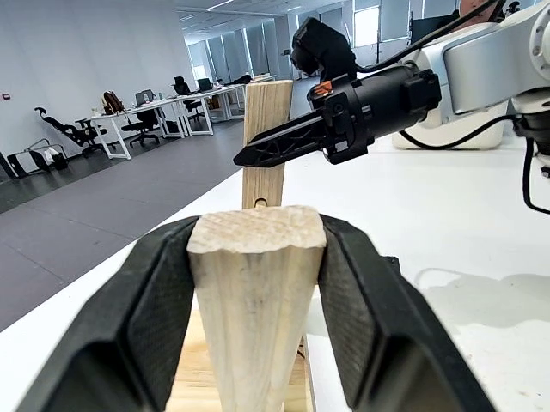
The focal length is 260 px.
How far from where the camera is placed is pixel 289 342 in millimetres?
102

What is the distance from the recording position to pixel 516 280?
294mm

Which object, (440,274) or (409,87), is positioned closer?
(409,87)

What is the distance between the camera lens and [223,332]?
0.315 feet

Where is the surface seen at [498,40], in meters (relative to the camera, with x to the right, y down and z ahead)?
(0.160, -0.123, 0.179)

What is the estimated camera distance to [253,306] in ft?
0.288

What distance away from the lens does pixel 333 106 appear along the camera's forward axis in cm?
19.2

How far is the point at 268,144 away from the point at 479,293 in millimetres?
285

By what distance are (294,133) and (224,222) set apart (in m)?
0.139

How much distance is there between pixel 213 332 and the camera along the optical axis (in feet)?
0.318

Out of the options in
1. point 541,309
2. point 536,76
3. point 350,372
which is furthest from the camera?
point 541,309

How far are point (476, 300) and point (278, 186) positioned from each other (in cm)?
25.0

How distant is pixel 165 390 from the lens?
0.068m

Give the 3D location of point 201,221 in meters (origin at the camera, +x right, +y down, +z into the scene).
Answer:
(-0.024, 0.002, 0.090)

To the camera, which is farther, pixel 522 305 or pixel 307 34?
pixel 522 305

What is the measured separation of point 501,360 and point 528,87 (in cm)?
22.5

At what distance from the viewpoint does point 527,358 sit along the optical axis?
22.2cm
